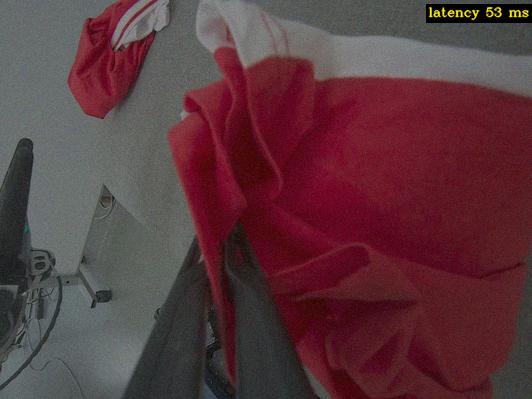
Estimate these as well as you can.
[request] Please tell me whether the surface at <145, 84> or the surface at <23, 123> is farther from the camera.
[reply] The surface at <23, 123>
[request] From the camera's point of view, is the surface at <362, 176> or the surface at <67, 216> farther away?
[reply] The surface at <67, 216>
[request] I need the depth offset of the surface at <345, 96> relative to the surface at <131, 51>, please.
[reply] -0.152 m
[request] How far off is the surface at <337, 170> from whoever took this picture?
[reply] 0.173 m
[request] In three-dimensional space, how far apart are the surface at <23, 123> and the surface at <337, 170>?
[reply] 0.946 m
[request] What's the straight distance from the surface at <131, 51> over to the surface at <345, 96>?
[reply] 0.302 m
